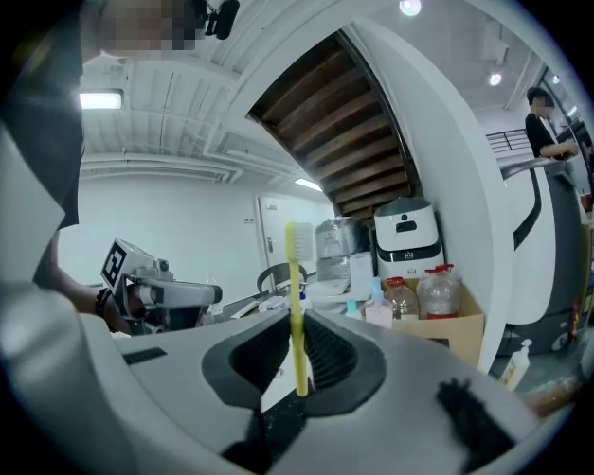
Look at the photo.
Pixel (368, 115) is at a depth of 1.150 meters.
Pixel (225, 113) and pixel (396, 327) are 2.131 meters apart.
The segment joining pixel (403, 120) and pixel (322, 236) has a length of 1.743 meters.
